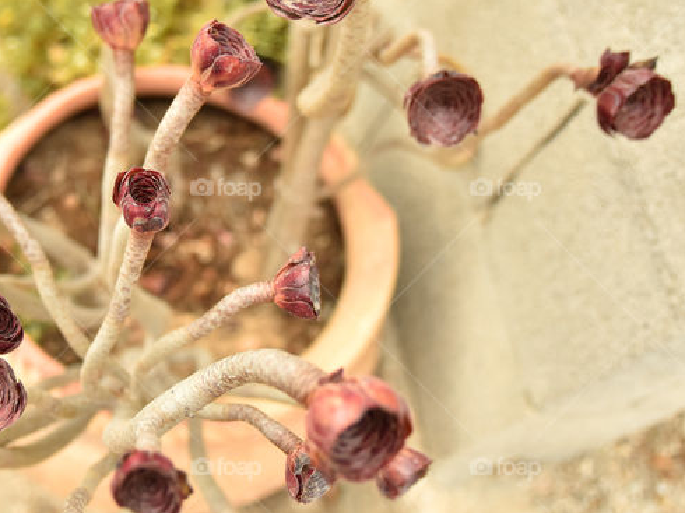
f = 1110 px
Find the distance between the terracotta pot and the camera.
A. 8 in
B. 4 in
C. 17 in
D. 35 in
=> D
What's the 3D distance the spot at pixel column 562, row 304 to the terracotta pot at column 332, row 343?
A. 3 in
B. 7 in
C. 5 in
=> B
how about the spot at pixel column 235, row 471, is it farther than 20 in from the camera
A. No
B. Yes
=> B
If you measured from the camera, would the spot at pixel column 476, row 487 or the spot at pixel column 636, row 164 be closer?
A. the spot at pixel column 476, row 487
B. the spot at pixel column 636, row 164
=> B
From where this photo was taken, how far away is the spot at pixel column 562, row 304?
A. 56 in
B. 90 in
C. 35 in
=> C
